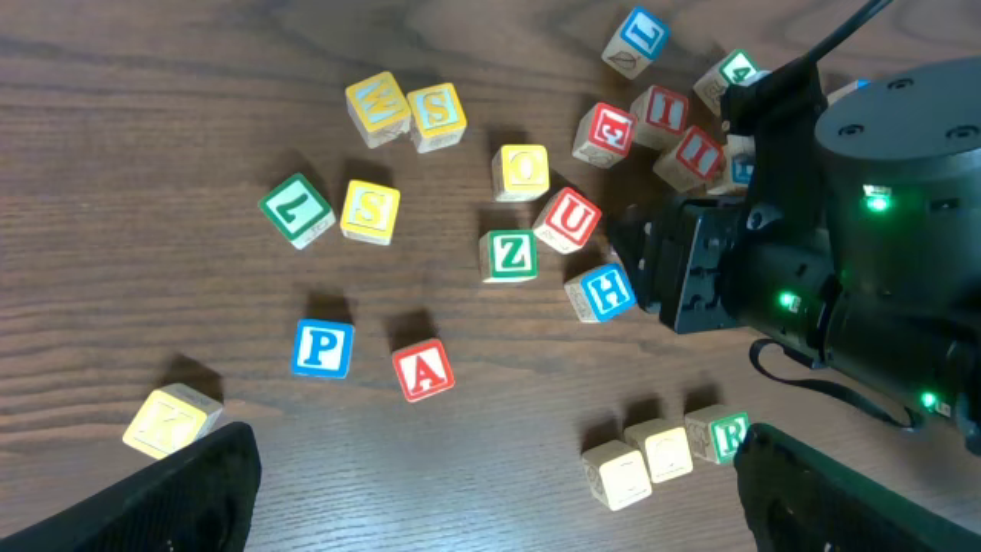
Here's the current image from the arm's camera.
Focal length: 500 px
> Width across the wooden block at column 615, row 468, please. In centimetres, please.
Just about 3.6 cm.
